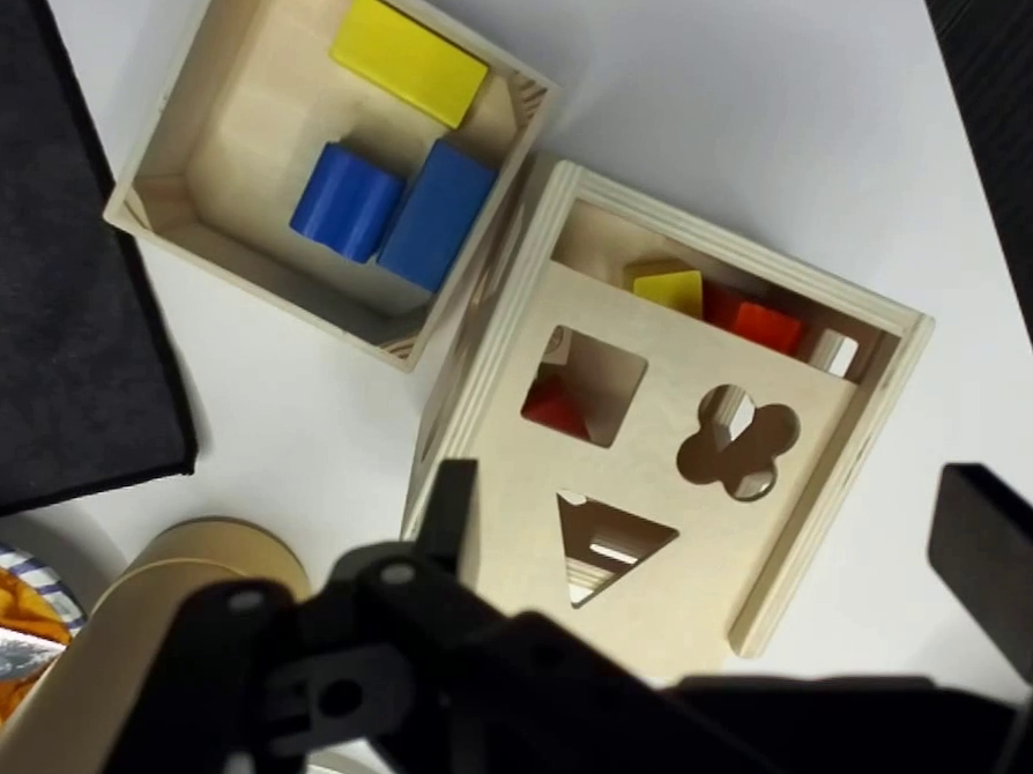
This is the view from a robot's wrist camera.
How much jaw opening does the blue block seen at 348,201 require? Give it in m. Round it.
~0.04m
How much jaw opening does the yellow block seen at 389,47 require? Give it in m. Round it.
~0.03m
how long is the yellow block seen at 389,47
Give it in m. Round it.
~0.06m
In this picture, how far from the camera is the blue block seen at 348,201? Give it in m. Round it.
~0.36m
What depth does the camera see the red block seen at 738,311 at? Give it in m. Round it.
~0.36m
